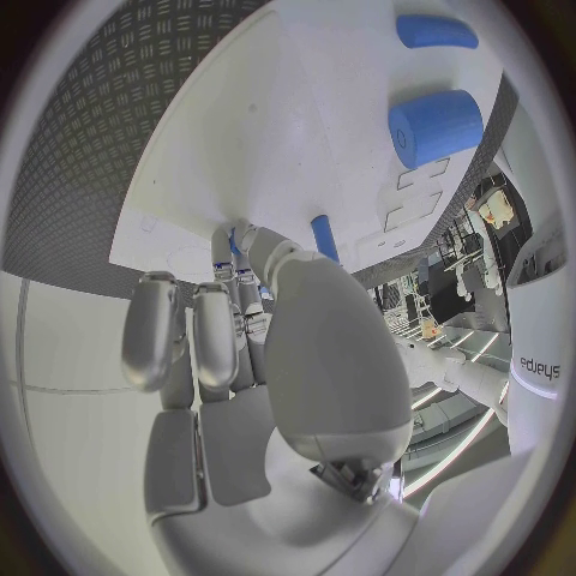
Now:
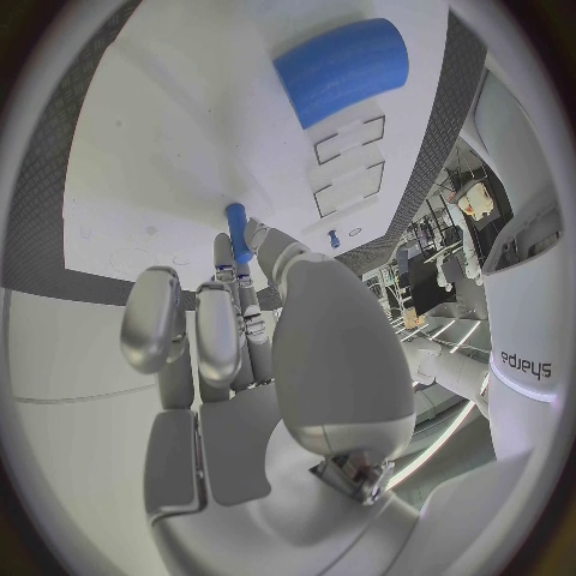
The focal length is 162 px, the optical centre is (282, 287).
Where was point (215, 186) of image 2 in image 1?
[306, 195]
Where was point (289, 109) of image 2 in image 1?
[387, 142]
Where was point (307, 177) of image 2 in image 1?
[380, 196]
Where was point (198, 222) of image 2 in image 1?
[276, 227]
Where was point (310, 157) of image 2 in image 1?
[387, 181]
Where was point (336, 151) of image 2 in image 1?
[411, 181]
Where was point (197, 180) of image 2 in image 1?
[293, 187]
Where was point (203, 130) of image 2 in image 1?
[317, 142]
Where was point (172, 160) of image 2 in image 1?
[277, 162]
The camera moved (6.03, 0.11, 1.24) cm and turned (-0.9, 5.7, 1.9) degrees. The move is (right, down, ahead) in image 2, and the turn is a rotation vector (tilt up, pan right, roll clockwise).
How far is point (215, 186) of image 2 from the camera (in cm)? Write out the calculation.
Same point in image 1: (306, 195)
Lens distortion: too large to triangulate
Depth by eye ≈ 11.6 cm
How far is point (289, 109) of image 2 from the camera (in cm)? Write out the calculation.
Same point in image 1: (387, 142)
Lens distortion: too large to triangulate
Depth by eye ≈ 7.8 cm
